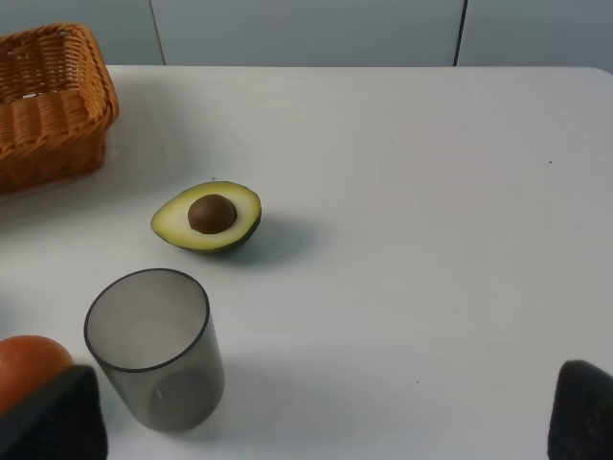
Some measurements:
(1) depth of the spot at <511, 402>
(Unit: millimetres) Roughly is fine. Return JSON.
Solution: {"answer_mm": 392}
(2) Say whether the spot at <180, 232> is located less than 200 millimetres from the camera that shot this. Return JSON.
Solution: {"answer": false}
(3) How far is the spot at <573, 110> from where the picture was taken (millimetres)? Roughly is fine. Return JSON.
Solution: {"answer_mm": 614}
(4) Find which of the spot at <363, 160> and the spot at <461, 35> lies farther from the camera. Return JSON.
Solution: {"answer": "spot at <461, 35>"}
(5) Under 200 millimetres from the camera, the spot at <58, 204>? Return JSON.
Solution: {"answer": false}
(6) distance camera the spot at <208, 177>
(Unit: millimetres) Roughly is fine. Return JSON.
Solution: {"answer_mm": 550}
